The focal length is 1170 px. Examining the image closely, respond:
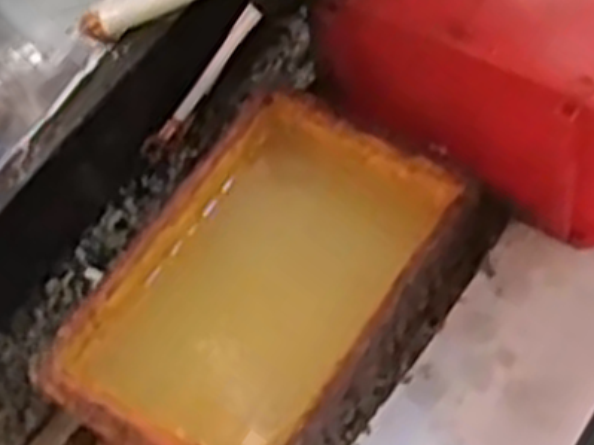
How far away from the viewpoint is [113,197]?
67.5cm

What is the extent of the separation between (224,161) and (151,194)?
8.1 centimetres

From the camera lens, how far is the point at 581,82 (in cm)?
54.0

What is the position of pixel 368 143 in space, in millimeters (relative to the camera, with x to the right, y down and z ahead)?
(38, -41, 608)

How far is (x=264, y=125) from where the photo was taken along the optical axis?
625mm

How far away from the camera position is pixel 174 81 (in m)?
0.65

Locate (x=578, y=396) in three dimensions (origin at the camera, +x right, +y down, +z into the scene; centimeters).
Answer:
(14.1, 8.7, 58.1)

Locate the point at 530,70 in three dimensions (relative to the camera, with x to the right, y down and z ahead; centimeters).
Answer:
(11.4, -7.4, 55.8)

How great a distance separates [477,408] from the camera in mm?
585

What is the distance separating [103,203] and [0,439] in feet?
0.46

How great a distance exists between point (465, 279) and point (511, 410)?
7.8 cm

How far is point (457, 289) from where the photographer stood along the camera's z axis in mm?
620

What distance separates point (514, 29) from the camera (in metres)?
0.58

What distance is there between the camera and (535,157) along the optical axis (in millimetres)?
596

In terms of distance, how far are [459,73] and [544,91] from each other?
0.05m

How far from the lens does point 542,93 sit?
1.831 feet

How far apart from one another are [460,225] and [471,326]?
72mm
